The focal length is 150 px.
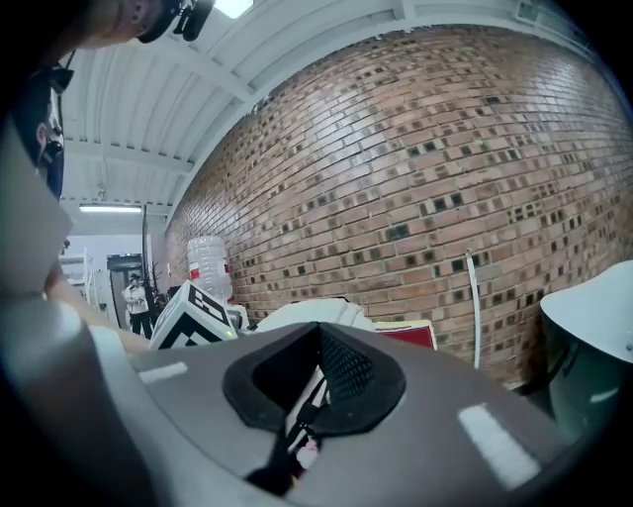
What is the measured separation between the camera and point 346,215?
2.099 ft

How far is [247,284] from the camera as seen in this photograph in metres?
0.987

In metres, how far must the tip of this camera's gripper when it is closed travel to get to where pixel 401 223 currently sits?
0.562

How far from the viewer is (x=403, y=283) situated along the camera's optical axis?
0.545 m

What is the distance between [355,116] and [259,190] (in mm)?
703

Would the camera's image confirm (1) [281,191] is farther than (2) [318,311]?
Yes

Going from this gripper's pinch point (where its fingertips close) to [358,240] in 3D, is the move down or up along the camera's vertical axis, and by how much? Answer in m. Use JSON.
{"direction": "up", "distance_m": 0.094}

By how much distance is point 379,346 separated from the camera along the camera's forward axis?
66 mm

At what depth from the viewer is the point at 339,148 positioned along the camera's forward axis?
2.083 ft

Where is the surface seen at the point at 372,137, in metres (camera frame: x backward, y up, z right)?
(-0.562, 0.509, 0.234)

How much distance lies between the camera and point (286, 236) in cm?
80.0

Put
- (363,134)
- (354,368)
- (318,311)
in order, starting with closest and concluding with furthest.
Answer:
(354,368)
(318,311)
(363,134)

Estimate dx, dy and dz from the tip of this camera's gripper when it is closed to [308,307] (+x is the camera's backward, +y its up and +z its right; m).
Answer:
(-0.277, -0.101, -0.026)

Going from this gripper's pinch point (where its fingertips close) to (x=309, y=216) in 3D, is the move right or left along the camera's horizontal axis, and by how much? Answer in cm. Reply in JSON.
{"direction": "left", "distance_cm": 5.0}

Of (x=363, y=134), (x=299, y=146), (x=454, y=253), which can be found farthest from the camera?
(x=299, y=146)

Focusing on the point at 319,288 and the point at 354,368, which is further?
the point at 319,288

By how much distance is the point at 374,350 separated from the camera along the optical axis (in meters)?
0.062

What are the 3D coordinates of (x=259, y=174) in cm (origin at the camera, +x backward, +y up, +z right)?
(-89.3, 49.9, -40.5)

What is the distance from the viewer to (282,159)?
79.8 centimetres

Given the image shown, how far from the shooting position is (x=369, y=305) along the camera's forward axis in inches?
24.04

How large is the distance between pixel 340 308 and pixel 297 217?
1.829ft

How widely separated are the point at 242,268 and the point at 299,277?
0.505m

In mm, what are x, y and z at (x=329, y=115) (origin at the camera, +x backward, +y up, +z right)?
(-645, 726, 50)

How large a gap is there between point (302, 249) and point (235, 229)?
626 millimetres

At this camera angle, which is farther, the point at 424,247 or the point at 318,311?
the point at 424,247

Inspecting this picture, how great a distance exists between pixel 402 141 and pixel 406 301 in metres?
0.673

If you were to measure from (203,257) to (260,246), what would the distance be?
1.164ft
